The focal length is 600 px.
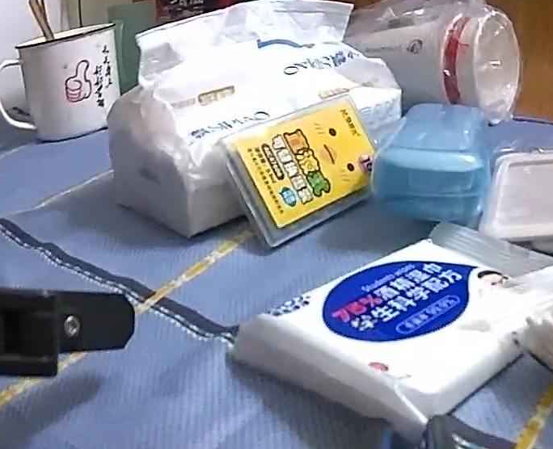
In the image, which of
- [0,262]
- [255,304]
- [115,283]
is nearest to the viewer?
[255,304]

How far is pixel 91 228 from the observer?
0.315 meters

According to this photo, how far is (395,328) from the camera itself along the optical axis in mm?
184

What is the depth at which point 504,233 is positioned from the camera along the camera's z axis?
0.243 meters

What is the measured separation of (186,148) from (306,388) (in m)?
0.137

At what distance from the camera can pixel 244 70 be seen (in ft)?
1.049

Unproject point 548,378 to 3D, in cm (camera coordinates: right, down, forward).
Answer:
(8.5, 4.8, 17.2)

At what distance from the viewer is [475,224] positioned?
25.4 cm

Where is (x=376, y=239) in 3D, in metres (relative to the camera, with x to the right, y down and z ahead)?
(0.045, 0.007, 0.271)

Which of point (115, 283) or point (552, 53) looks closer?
point (115, 283)

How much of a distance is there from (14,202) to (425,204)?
0.265 meters

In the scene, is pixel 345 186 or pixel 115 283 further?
pixel 345 186

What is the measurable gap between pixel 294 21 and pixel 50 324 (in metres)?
0.266

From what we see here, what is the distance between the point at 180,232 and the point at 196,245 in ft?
0.051

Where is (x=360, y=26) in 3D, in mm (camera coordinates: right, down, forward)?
(65, -168, 486)

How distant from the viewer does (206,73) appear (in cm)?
30.6

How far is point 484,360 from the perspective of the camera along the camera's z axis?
0.167 metres

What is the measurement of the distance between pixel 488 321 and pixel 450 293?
21 millimetres

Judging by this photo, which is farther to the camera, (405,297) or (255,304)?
(255,304)

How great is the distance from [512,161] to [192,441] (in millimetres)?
232

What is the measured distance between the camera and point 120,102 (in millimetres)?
308

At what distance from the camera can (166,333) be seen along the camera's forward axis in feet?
0.729

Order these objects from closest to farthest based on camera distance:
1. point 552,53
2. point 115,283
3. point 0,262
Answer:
point 115,283 → point 0,262 → point 552,53
